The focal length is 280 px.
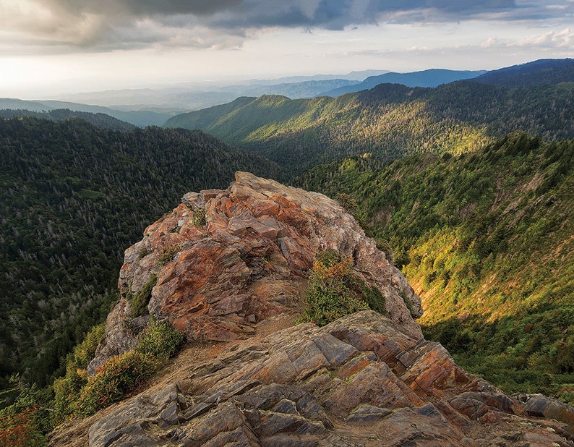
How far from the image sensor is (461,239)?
255 ft

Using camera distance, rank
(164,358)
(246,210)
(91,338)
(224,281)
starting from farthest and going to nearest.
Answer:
(91,338)
(246,210)
(224,281)
(164,358)

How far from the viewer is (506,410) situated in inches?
545

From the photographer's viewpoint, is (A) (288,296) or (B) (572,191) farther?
(B) (572,191)

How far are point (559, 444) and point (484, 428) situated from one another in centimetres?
249

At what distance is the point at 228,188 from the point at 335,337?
34.6 m

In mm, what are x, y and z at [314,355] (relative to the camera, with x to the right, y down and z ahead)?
(1512, 7361, 15656)

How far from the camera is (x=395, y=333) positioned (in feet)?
59.9

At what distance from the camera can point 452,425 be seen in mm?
12383

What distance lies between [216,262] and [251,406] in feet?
50.0

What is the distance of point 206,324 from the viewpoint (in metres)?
22.6

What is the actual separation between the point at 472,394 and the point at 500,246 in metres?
62.6

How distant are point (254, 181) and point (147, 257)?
66.6ft

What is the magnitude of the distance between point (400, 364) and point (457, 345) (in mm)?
41402

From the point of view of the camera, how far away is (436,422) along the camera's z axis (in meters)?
12.2

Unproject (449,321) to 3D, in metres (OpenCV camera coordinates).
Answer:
(32.97, 19.90, 57.00)

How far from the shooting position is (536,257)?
5184 centimetres

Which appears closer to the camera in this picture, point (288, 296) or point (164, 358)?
point (164, 358)

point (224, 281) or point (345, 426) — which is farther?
point (224, 281)

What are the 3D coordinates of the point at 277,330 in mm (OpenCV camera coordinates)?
(-715, 8443, 22219)

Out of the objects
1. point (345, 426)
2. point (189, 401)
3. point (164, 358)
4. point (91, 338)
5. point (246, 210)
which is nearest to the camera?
point (345, 426)

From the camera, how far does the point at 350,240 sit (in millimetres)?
42875

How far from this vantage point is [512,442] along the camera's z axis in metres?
11.5
